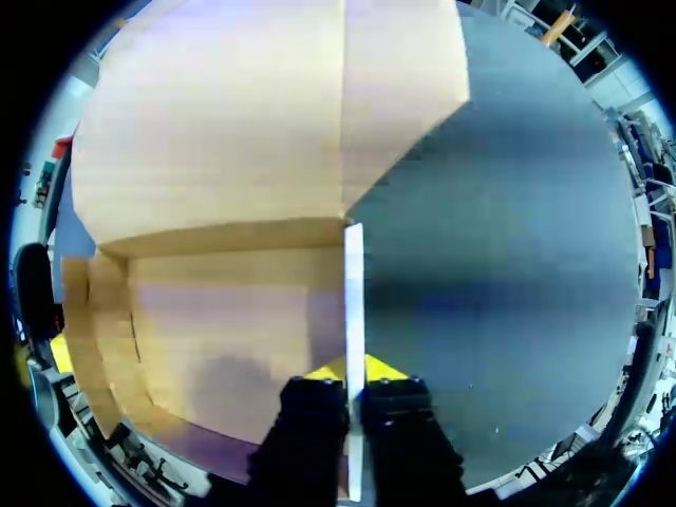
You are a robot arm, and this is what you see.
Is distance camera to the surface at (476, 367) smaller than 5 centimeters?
No.
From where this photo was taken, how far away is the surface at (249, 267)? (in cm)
11.3 centimeters.
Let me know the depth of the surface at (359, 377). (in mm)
79 millimeters.
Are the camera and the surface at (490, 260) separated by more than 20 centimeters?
No.
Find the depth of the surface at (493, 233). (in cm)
11.5 centimeters.
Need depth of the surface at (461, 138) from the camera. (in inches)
4.5 inches.
